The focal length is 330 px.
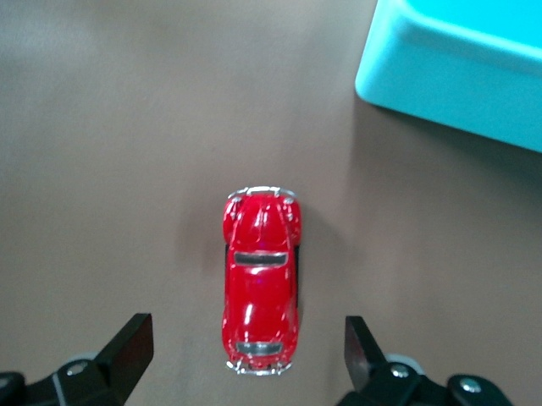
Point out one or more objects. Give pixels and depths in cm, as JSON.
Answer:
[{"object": "toy", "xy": [261, 279], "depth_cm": 18.0}, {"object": "blue box", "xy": [457, 76], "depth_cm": 14.4}]

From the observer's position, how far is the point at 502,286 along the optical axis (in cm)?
21.1

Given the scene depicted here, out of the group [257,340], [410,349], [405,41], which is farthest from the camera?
[410,349]

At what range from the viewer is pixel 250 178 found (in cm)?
21.4

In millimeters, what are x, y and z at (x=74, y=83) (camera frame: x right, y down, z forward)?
(-133, -81, 216)

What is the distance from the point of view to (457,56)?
12.8cm

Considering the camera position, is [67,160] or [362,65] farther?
[67,160]

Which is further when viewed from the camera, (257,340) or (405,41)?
(257,340)

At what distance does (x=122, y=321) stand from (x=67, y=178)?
3.95 inches

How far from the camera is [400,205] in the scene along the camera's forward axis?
213 millimetres

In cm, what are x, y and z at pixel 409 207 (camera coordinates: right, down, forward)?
(8.9, 0.2, 21.3)

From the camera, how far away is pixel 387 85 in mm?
177

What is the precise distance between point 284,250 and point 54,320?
0.517 ft

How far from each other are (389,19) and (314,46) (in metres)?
0.097

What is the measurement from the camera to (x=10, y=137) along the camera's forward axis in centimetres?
21.5

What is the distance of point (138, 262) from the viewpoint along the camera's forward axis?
8.35 inches

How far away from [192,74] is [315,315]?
178 millimetres

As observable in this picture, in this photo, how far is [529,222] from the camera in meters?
0.213
